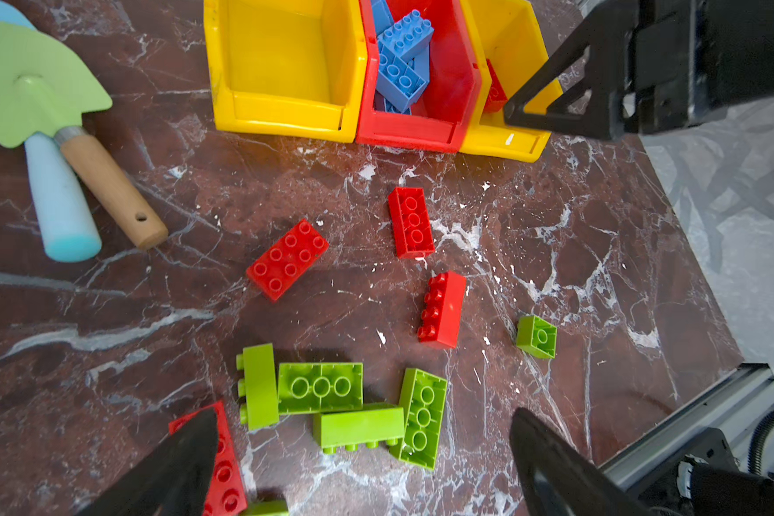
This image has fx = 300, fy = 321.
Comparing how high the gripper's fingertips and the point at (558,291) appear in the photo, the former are lower.
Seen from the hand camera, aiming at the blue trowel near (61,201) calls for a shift up.
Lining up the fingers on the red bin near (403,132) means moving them 1.7 in right and 2.4 in up.
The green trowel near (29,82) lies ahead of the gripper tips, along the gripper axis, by 6.8 in.
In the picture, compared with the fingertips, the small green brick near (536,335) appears higher.
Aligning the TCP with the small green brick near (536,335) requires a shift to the right.
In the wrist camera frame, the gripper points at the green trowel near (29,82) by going up.
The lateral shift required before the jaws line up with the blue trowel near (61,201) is 7.3 in left.
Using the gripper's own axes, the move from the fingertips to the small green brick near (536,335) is 7.1 in right, 4.5 in down and 6.9 in forward.
